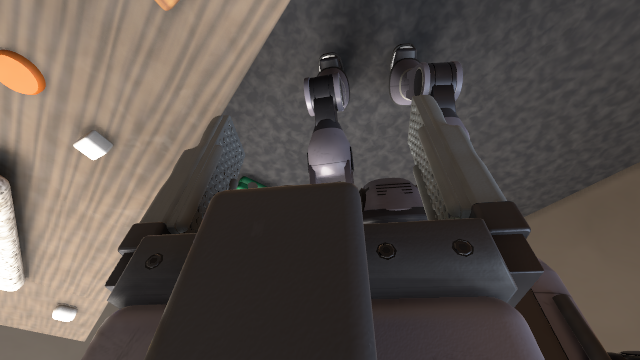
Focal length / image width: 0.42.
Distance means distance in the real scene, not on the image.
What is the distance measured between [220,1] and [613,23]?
1436mm

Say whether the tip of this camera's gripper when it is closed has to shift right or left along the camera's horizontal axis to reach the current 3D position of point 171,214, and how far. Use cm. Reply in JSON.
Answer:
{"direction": "left", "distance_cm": 5.4}

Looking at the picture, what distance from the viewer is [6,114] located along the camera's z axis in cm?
47.3

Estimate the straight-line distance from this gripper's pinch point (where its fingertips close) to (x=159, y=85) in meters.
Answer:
0.39

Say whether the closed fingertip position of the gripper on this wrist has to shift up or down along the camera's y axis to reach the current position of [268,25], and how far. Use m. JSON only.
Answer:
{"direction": "up", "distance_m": 0.173}

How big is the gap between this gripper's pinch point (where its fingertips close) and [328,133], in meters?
0.58

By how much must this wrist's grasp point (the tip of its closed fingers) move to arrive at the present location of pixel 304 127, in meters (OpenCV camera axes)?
(-0.077, -0.231, 1.234)

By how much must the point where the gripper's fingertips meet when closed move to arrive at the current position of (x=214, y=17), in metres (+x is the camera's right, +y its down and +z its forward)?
(-0.137, -0.181, 0.207)

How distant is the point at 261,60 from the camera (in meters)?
1.17

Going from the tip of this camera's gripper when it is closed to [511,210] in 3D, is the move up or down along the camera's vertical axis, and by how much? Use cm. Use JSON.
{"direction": "down", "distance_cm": 3.8}

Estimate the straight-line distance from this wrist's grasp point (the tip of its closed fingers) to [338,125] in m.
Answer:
0.62

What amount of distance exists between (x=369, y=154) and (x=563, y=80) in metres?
0.87

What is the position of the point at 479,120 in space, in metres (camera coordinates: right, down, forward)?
(0.757, -0.282, 1.333)

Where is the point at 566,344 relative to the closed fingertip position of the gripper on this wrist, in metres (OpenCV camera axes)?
(0.264, 0.205, 0.145)

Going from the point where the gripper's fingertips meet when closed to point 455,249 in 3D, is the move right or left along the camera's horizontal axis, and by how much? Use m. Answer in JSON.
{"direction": "right", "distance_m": 0.031}

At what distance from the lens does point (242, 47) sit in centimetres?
38.7

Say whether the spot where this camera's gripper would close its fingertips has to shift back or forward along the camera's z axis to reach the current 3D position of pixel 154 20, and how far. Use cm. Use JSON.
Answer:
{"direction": "forward", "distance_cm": 21.1}

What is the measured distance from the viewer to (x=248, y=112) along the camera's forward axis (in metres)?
1.34

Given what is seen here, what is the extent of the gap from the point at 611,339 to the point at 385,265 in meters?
1.90

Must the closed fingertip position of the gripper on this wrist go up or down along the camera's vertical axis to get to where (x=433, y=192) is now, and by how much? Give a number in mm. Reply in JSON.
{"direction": "down", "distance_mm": 34}
